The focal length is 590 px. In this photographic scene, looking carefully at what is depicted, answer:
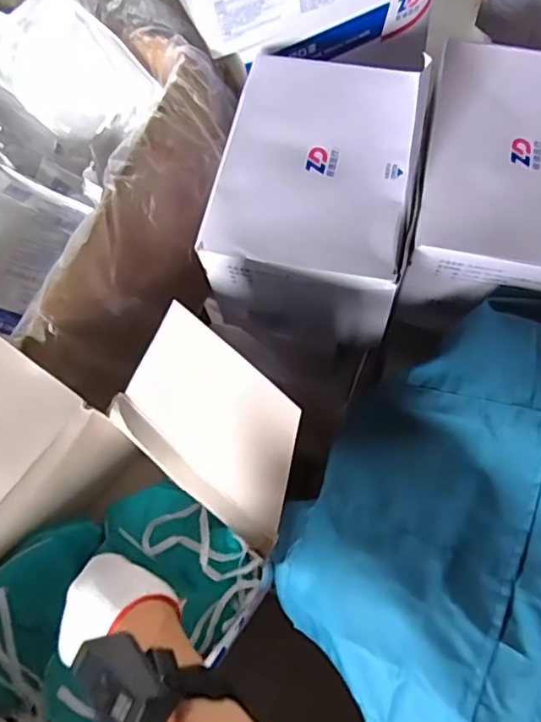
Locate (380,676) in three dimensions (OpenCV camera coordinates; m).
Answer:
(0.083, 0.232, 0.455)

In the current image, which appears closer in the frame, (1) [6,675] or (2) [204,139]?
(1) [6,675]

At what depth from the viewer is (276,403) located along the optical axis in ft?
1.49

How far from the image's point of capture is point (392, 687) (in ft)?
1.47

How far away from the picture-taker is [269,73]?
62.3cm

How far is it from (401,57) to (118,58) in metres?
0.37

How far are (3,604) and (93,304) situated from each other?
0.27 meters

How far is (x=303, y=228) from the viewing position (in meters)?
0.56

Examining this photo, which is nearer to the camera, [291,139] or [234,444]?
[234,444]

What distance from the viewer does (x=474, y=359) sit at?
55.5 centimetres

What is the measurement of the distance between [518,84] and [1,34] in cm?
54.2

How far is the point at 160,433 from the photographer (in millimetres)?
514

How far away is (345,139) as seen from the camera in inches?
23.48

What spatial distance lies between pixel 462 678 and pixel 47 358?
409 millimetres

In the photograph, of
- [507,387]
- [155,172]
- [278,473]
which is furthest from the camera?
[155,172]

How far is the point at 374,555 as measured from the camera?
0.48 meters

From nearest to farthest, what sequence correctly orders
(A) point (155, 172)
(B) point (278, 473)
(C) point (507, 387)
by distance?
(B) point (278, 473)
(C) point (507, 387)
(A) point (155, 172)

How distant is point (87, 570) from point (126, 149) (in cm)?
38.1

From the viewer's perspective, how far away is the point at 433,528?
501 millimetres

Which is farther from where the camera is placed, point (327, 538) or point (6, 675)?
point (6, 675)

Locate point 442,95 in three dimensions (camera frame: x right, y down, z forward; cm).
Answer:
(18.4, -28.5, 59.3)

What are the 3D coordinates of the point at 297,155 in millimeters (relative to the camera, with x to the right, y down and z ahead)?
(29, -214, 593)

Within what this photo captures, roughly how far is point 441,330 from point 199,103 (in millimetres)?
395
